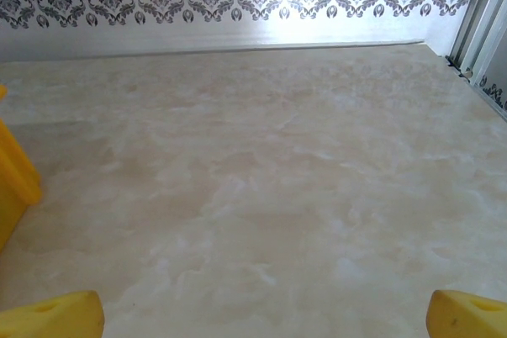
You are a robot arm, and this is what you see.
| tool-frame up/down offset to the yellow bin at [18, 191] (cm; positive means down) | 3.0 |
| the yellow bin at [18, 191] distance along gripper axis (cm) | 13.0 |
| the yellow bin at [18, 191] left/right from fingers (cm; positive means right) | -16.8 |
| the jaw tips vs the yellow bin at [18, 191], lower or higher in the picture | lower |
